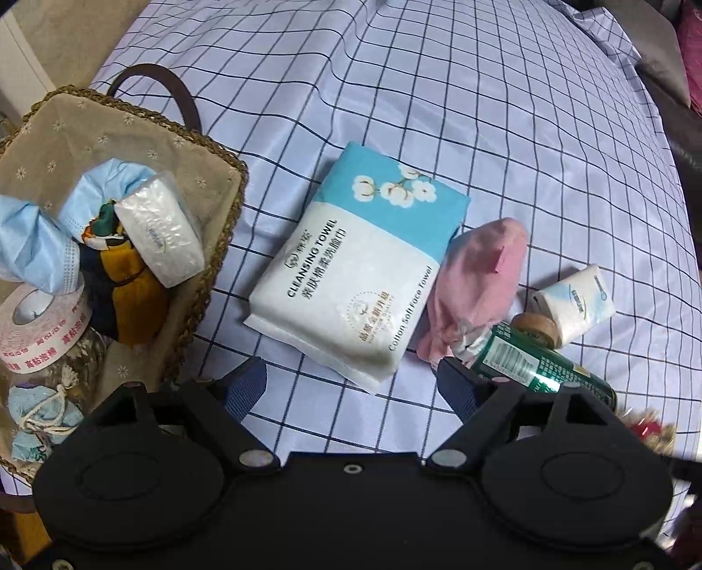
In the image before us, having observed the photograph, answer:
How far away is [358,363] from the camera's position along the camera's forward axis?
19.4cm

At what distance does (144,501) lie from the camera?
0.041 meters

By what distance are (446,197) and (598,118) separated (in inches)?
12.18

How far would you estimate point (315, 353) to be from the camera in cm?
20.0

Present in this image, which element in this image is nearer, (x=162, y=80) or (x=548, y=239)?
(x=162, y=80)

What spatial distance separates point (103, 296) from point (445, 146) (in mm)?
289

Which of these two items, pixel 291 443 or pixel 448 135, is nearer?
pixel 291 443

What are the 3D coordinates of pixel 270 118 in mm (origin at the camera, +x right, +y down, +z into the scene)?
(-67, -135, 232)

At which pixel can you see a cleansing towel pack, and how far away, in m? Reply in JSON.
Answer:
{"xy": [358, 267], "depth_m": 0.192}

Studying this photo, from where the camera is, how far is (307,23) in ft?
0.818

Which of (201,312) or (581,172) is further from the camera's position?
(581,172)

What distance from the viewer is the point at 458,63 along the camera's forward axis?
0.288 m

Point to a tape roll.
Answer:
(39, 329)

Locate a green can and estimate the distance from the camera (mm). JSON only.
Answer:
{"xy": [539, 368], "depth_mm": 191}

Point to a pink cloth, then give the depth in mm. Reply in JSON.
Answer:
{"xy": [475, 280], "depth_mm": 191}

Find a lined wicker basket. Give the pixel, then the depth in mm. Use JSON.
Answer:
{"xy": [145, 145], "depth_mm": 163}

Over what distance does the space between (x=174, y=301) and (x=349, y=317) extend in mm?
98

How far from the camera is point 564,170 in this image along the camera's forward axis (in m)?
0.269

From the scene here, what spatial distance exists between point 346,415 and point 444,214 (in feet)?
0.503

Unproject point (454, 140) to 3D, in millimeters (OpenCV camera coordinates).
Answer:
(92, -135, 269)

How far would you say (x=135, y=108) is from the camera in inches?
5.81

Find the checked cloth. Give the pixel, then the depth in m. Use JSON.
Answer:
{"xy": [438, 109], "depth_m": 0.271}

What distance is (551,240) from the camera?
260mm
